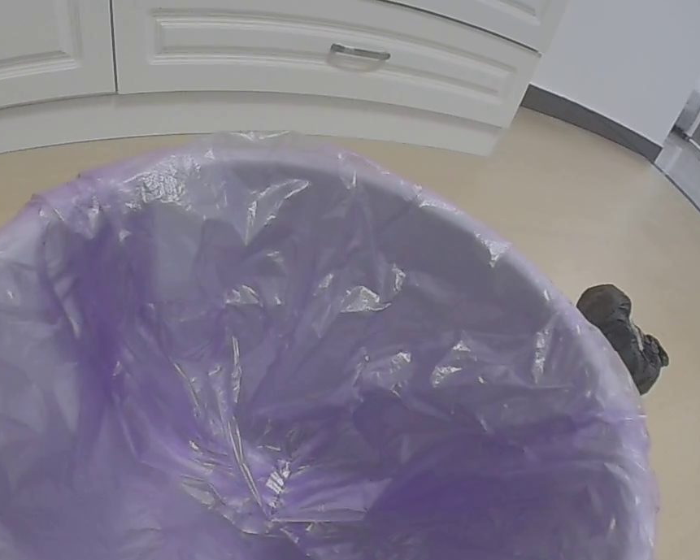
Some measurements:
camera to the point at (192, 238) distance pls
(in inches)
6.8 in
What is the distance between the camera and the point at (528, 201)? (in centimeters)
94.6 cm
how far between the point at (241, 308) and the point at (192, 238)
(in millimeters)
44 mm
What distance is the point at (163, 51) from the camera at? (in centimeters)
61.4 cm
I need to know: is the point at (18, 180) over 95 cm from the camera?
no
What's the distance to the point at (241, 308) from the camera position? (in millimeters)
200 mm
